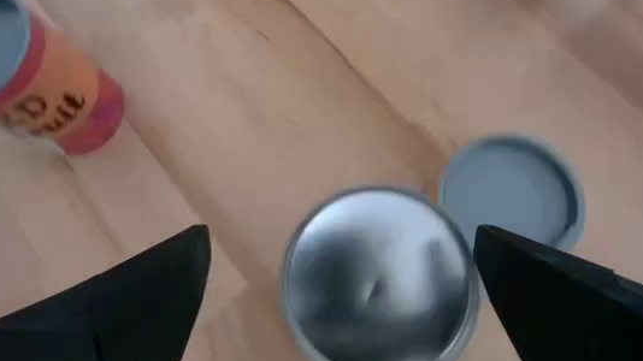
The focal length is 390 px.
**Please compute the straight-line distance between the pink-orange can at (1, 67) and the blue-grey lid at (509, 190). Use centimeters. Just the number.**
24.5

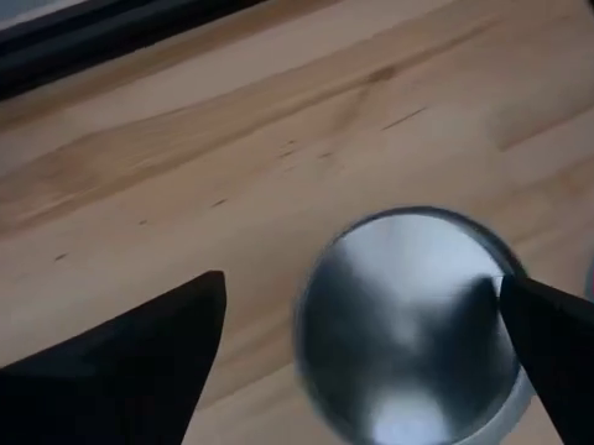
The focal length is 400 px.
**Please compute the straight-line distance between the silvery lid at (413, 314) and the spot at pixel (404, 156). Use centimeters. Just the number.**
12.5

